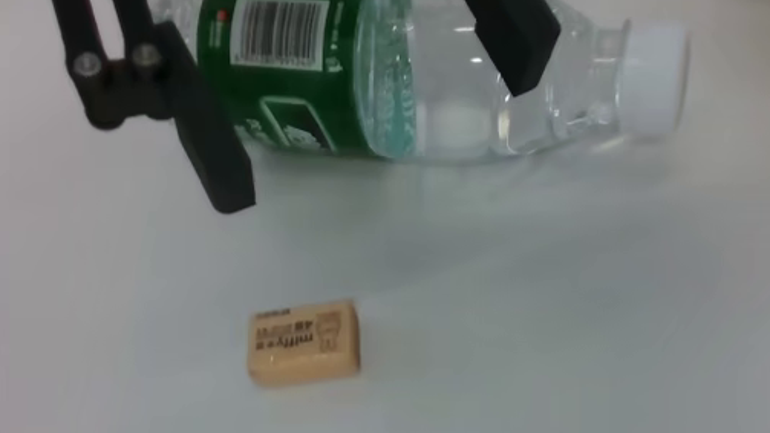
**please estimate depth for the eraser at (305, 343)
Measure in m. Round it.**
About 0.28 meters.

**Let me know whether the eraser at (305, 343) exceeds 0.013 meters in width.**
yep

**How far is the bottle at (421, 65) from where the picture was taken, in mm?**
287 millimeters, roughly.

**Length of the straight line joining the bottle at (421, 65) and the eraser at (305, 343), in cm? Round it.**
They're about 9 centimeters apart.

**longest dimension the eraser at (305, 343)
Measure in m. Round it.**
Around 0.03 meters long.

